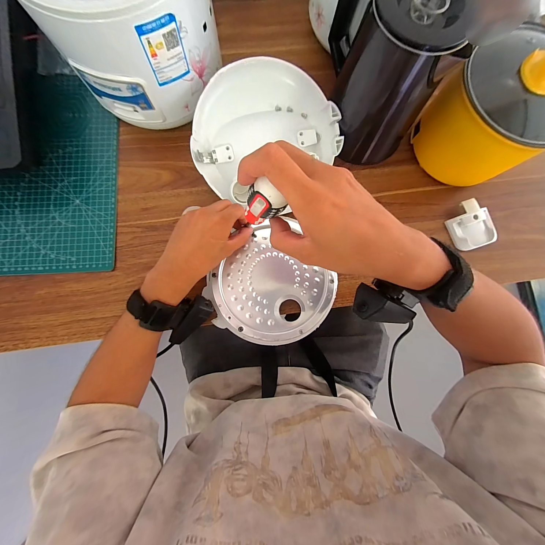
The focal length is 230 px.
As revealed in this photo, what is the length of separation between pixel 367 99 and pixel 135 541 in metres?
0.546

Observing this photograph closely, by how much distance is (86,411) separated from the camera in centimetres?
25.7

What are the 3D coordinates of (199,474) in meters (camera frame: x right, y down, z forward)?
(-0.089, 0.246, 0.284)

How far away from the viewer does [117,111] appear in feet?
1.120

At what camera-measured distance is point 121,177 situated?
383 mm

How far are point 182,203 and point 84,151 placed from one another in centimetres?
18.3

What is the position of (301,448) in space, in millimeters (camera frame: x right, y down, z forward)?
(36, 220, 292)

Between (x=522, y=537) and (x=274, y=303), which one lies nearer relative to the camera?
(x=522, y=537)

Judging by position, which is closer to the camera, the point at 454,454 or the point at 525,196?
the point at 454,454

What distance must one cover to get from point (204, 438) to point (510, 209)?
2.082ft

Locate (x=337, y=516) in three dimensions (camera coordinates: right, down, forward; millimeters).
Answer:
(59, 220, 210)

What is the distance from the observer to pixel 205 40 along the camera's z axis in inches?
11.75

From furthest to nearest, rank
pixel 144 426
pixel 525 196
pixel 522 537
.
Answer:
1. pixel 525 196
2. pixel 144 426
3. pixel 522 537

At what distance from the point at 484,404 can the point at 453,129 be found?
34.0 cm

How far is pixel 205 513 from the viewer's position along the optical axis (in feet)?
0.691

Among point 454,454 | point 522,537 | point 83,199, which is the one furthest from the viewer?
point 83,199

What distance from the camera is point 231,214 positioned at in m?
0.296

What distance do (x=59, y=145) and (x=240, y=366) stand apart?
51.0cm

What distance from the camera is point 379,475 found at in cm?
23.2

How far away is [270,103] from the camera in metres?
0.359

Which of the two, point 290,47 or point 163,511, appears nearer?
point 163,511

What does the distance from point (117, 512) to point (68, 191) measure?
1.405 feet

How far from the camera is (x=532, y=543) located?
16.4 cm
